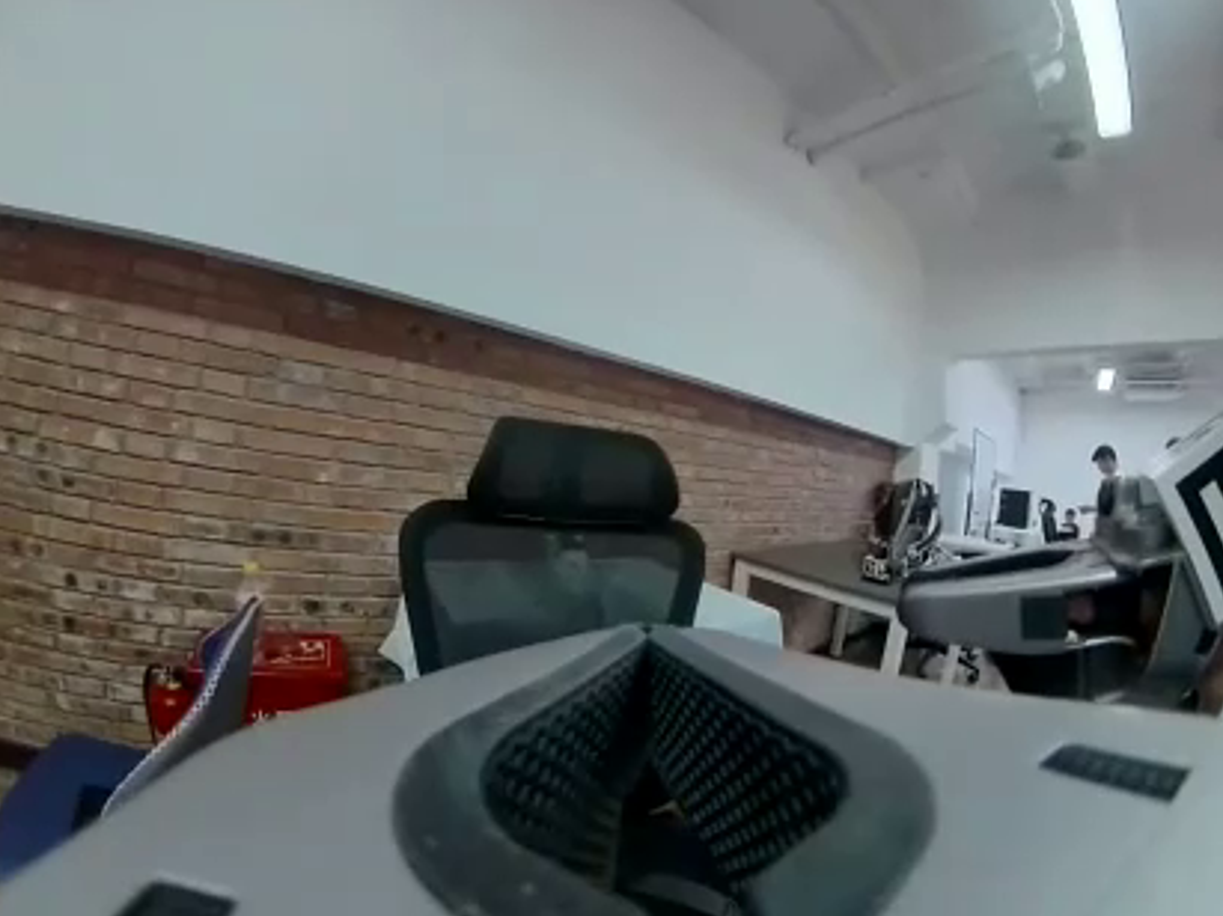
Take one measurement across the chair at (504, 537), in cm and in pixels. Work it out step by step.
Real span ~ 44.9 cm
Opposite edges: (399, 557), (677, 506)
Span in pixels = sqrt((677 - 399)**2 + (557 - 506)**2) = 283 px
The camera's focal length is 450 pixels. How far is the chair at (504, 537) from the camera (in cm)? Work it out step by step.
Distance = focal length * real span / span in pixels = 450 * 44.9 / 283 = 71.4 cm
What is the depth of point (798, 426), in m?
2.142
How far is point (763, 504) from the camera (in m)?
1.987
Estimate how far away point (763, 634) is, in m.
1.048
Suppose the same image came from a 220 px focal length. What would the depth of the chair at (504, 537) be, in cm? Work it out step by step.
Distance = focal length * real span / span in pixels = 220 * 44.9 / 283 = 34.9 cm
